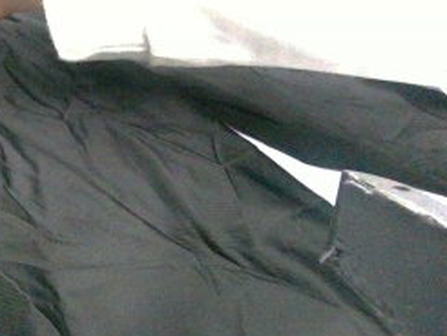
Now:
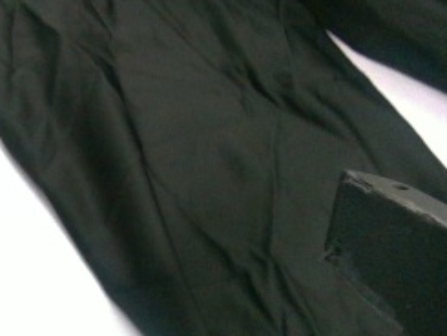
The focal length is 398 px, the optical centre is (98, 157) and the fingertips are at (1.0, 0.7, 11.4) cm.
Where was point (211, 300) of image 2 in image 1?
out of view
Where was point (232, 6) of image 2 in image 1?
[166, 155]
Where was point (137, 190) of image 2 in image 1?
out of view
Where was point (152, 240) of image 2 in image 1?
out of view
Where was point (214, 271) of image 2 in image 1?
out of view
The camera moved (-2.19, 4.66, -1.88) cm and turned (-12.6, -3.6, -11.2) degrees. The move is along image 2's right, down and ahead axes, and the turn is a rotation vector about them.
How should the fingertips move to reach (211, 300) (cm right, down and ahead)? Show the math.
Same point in image 1: out of view, so can't triangulate
Estimated depth ~ 13.1 cm
Right of the camera = (x - centre x) * depth / focal length = (211 - 98) * 13.1 / 398 = 3.7 cm
Down from the camera = (y - centre y) * depth / focal length = (300 - 157) * 13.1 / 398 = 4.7 cm
From the fingertips = (right, down, depth) - fingertips = (3.7, 4.7, 13.1) - (1.0, 0.7, 11.4) = (2.7, 4.0, 1.7) cm
Would closing now pinch that exact spot? no
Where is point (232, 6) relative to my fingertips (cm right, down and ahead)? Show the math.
Same point in image 1: (166, 155)
Lens distortion: small
With the camera's turn undone = (166, 155) rotated by (12.6, 3.6, 11.2) degrees = (202, 82)
Parallax in y = 82 - 6 = 76 px
Pixels from centre = 82 - 157 = -75 px
Depth = (focal length * move down - pixels from centre * move ahead) / parallax = (398 * 4.66 - (-75) * (-1.88)) / 76 = (1854.68 - 141) / 76 = 1713.68 / 76 = 22.5 cm
Right of the camera = (x - centre x) * depth / focal length = (232 - 98) * 22.5 / 398 = 7.6 cm
Down from the camera = (y - centre y) * depth / focal length = (6 - 157) * 22.5 / 398 = -8.5 cm
From the fingertips = (right, down, depth) - fingertips = (7.6, -8.5, 22.5) - (1.0, 0.7, 11.4) = (6.6, -9.2, 11.1) cm
Would closing now pinch that exact spot? no
